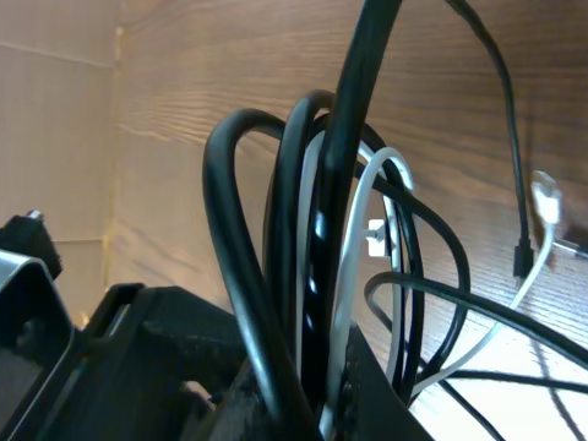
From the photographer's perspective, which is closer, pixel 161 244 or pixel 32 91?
pixel 161 244

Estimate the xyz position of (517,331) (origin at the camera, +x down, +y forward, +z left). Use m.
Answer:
(0.073, 0.257, -0.147)

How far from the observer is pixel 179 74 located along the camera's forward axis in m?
0.64

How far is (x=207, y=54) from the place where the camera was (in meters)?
0.57

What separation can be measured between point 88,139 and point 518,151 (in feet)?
2.76

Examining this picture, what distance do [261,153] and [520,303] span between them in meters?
0.32

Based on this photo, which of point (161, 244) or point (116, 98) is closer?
point (161, 244)

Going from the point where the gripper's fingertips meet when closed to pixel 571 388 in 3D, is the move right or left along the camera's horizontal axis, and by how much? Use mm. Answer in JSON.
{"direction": "right", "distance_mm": 170}

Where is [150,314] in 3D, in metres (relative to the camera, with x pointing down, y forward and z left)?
(0.035, 0.150, 0.054)

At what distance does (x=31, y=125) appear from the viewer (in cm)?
78.1

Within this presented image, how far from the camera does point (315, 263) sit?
8.8cm

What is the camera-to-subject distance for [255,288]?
0.07 meters

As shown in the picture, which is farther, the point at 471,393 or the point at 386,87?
the point at 386,87

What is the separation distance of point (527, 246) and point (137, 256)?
0.71 m

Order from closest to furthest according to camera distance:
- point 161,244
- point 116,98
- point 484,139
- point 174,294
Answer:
point 174,294 → point 484,139 → point 161,244 → point 116,98

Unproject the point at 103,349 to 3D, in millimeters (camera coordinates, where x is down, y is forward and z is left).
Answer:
(46, 141, 67)

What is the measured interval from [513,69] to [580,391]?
0.21 m

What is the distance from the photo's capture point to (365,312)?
359 mm

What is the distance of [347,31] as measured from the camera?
36.9 cm

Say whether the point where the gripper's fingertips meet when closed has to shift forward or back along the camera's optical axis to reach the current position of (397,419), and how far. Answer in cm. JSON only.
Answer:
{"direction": "back", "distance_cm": 3.9}

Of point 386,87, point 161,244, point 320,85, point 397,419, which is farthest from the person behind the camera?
point 161,244

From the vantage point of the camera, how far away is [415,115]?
318mm

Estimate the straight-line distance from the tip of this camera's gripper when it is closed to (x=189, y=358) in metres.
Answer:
0.07

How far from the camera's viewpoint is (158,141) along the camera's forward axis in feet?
2.30

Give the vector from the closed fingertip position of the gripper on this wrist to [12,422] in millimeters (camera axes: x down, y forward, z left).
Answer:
(19, 11, 76)

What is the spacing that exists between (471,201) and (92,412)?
0.26 m

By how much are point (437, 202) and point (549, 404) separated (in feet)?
0.50
